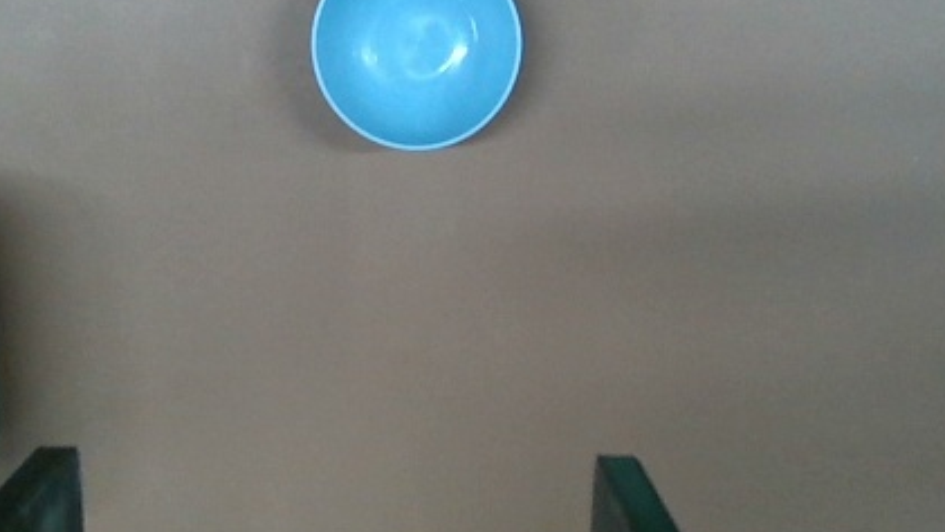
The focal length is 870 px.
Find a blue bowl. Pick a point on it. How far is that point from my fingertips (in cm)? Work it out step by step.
Where the fingertips would meet: at (338, 502), depth: about 16.4 cm
Blue bowl: at (418, 23), depth: about 59.1 cm
Ahead = object depth - fingertip depth = 59.1 - 16.4 = 42.7 cm
Right of the fingertips: about 2.8 cm
Down from the fingertips: about -16.4 cm
Total distance = sqrt(ahead^2 + right^2 + down^2) = sqrt(42.7^2 + 2.8^2 + (-16.4)^2) = 45.8 cm
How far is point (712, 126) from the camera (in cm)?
61.6
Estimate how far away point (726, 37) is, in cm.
60.6
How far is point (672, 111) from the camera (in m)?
0.615
